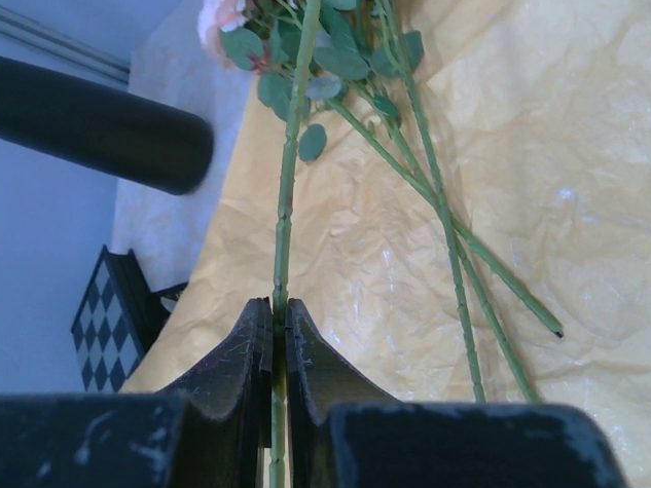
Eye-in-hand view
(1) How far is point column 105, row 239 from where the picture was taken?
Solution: It's roughly 710 mm from the lens.
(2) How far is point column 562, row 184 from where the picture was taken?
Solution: It's roughly 239 mm from the lens.
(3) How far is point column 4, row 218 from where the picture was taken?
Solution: It's roughly 609 mm from the lens.
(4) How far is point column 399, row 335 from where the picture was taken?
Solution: It's roughly 290 mm from the lens.
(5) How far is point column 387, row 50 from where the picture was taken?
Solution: It's roughly 313 mm from the lens.
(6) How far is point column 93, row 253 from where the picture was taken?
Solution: It's roughly 693 mm from the lens.
